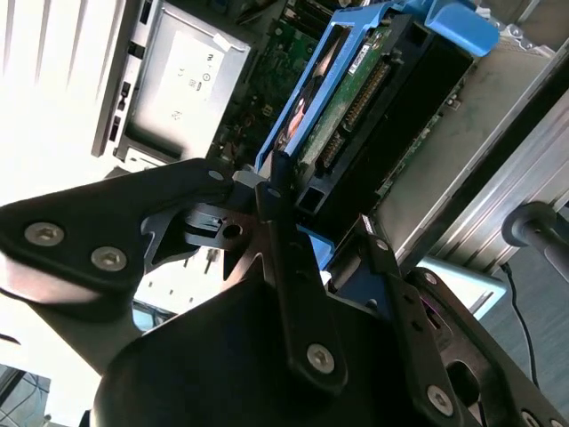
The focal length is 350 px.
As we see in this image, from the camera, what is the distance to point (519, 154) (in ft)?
1.666

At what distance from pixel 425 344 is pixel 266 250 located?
0.044m

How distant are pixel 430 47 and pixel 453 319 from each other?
0.083 metres

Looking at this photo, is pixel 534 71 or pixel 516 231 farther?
pixel 516 231

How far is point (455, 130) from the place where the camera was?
0.420 metres

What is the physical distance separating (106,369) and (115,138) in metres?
0.321

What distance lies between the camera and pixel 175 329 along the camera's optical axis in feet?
0.213

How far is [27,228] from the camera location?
2.61 inches

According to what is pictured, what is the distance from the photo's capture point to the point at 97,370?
0.198 ft

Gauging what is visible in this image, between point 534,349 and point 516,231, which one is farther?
point 534,349

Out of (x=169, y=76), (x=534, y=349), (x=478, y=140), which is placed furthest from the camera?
(x=534, y=349)

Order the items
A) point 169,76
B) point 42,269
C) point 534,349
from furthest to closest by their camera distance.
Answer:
point 534,349 > point 169,76 > point 42,269

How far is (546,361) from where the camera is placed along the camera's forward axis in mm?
1972

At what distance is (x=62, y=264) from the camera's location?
63 mm

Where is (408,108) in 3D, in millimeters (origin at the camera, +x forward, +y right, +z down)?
(114, 41, -33)

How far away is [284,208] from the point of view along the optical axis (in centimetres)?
10.9

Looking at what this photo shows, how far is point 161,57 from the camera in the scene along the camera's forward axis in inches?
12.04

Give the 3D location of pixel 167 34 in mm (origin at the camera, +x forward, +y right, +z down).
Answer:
(297, -99, -151)

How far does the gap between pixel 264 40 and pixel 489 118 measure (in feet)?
0.889

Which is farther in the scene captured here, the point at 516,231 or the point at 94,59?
the point at 516,231

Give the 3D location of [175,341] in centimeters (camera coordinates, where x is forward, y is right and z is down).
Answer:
(6.3, -1.9, 2.3)

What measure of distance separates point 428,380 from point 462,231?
0.568 meters

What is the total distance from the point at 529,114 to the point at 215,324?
0.352 meters
